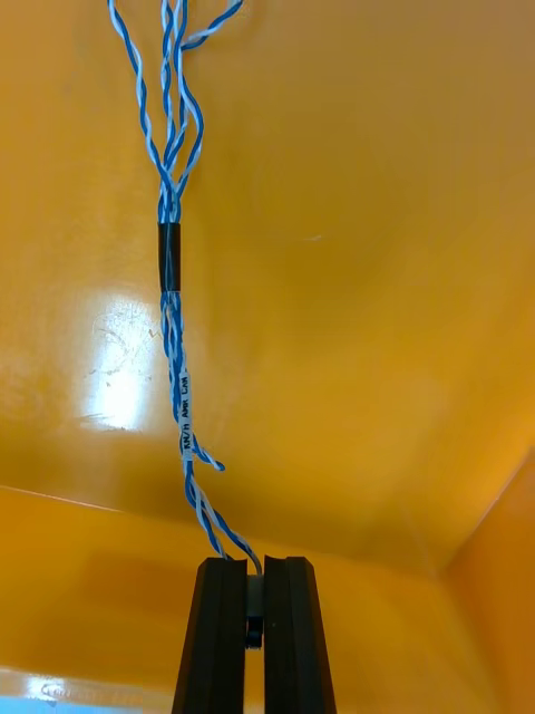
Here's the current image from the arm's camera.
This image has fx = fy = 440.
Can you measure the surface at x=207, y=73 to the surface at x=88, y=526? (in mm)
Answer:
Straight line: 173 millimeters.
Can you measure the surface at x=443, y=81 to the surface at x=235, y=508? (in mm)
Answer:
Straight line: 175 millimeters.
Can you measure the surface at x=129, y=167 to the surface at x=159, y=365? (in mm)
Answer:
Straight line: 68 millimeters.
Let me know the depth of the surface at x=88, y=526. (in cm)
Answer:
18.4 centimeters, roughly.
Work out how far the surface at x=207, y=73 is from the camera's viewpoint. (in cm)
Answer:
About 12.4 centimeters from the camera.
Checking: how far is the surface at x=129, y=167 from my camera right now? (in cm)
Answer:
Maybe 13.4 centimeters.
